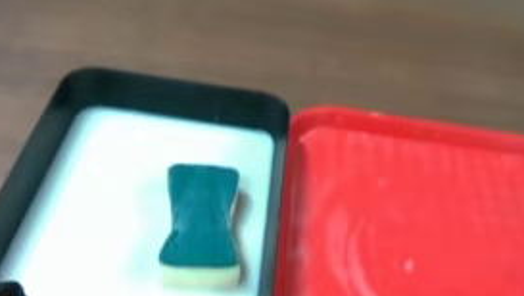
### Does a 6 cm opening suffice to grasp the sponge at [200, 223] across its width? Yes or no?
Yes

